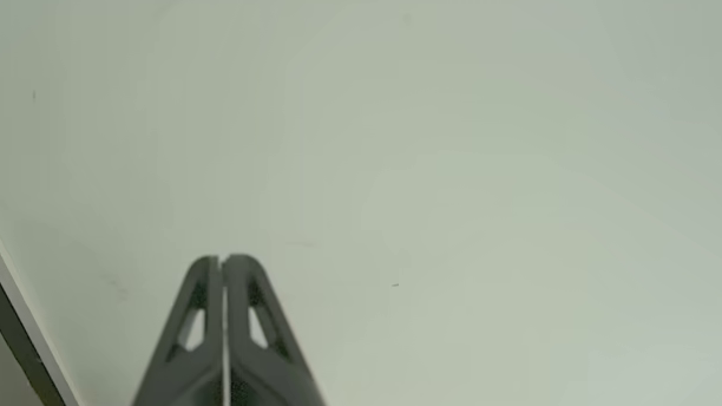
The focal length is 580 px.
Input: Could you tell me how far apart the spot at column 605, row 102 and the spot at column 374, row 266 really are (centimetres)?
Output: Best guess: 31.9 centimetres.
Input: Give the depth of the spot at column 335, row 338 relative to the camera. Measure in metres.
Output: Around 0.865 metres.
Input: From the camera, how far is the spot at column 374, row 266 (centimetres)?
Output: That's 79.7 centimetres.
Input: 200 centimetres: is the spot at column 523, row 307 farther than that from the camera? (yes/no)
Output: no
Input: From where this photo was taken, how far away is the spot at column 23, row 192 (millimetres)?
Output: Its depth is about 666 millimetres.
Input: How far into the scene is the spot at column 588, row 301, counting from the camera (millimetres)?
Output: 868 millimetres, roughly.
